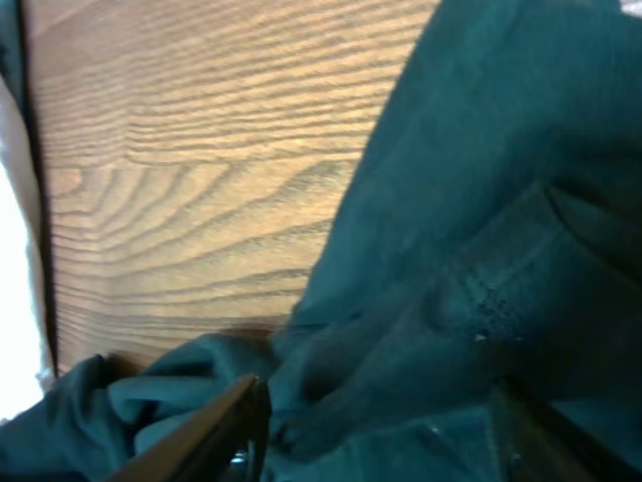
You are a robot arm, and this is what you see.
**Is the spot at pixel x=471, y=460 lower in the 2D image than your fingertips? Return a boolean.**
true

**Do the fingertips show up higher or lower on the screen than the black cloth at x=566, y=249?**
lower

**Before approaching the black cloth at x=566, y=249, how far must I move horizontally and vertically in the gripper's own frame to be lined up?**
right by 3.8 cm; up by 3.3 cm

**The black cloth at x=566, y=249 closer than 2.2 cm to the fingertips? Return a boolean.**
false

